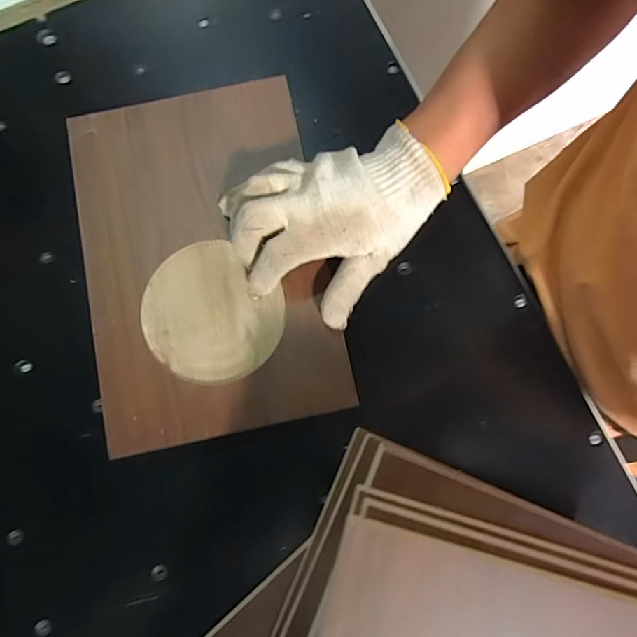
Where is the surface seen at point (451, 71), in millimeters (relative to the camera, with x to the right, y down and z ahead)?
(103, -191, 350)

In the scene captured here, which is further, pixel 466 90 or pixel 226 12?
pixel 226 12

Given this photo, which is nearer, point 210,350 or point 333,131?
point 210,350

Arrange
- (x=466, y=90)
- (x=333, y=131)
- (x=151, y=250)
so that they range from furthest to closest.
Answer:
(x=333, y=131)
(x=151, y=250)
(x=466, y=90)

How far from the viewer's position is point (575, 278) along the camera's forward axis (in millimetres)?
344

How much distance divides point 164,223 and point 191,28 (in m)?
0.215

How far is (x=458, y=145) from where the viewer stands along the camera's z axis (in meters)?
0.351

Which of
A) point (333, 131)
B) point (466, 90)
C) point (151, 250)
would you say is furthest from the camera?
point (333, 131)

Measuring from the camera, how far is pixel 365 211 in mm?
336

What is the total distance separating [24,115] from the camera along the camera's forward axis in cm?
43.7

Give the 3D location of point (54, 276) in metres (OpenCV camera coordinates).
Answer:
(-0.234, -0.037, 0.401)

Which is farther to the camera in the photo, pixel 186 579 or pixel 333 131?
pixel 333 131

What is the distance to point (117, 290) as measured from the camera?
14.95 inches

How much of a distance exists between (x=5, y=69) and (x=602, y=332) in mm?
577

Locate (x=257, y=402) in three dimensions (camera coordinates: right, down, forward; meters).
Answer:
(-0.048, 0.066, 0.358)

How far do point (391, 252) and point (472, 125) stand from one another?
0.112 meters

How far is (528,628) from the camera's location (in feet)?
0.704

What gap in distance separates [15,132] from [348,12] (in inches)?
13.50

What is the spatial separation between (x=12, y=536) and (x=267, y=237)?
1.023 ft

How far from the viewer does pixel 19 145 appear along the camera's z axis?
16.86 inches

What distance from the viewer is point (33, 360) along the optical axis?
0.392m

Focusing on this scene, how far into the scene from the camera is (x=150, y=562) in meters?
0.358

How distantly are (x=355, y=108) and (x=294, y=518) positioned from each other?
36.6cm
